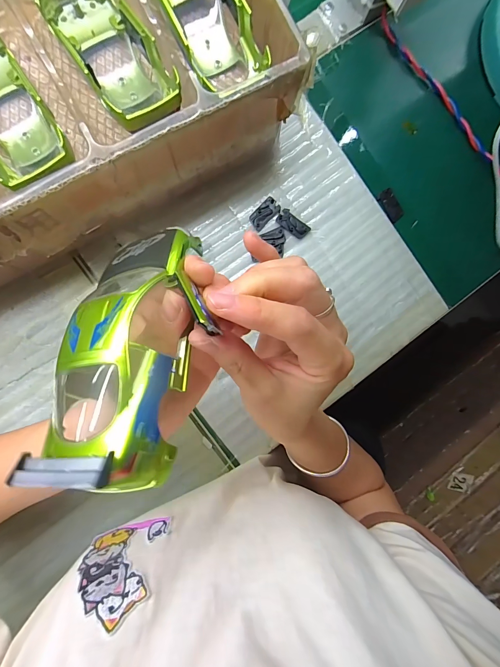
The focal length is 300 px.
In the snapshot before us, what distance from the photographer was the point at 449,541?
0.422 m

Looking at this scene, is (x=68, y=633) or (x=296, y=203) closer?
(x=68, y=633)

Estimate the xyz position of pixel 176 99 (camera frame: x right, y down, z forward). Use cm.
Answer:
(-5.1, -16.0, 20.9)

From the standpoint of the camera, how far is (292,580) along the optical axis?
0.592ft

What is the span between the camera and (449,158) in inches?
13.63

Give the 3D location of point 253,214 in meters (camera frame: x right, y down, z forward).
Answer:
(0.004, -0.119, 0.305)

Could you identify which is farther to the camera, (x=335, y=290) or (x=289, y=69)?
(x=335, y=290)

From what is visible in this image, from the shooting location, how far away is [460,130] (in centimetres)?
33.5

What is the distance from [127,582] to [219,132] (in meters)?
0.305

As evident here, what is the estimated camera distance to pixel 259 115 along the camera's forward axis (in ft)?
0.752

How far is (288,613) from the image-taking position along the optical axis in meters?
0.168

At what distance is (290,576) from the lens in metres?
0.183

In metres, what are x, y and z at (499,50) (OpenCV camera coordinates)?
(0.267, -0.301, 0.325)

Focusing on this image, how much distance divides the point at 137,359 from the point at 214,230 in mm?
212

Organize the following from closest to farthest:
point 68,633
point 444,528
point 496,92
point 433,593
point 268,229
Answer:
1. point 68,633
2. point 433,593
3. point 268,229
4. point 496,92
5. point 444,528

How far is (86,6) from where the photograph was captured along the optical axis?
233mm

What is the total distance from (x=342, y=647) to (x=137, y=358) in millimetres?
175

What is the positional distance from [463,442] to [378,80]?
1.939 ft

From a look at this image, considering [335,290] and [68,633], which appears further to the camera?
[335,290]

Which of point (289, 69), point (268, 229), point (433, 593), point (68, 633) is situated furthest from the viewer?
point (268, 229)

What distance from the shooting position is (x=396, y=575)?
190mm

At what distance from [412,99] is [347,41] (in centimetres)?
9.3

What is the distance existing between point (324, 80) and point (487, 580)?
0.596 meters
